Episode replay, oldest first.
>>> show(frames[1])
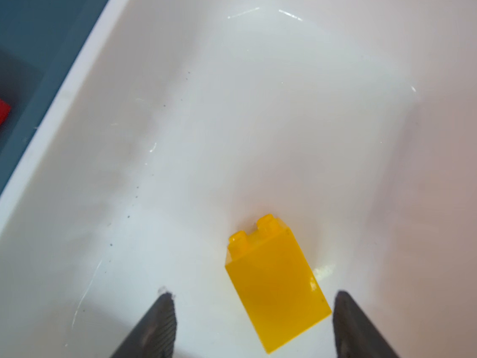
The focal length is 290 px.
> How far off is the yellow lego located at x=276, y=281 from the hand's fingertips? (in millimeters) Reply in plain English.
28 mm from the fingertips.
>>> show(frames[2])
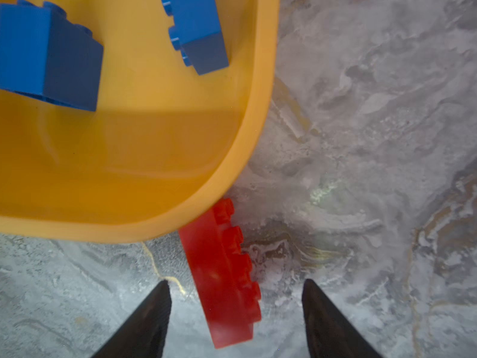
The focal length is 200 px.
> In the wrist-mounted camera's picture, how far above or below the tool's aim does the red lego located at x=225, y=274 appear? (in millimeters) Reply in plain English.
Go 3 mm up.
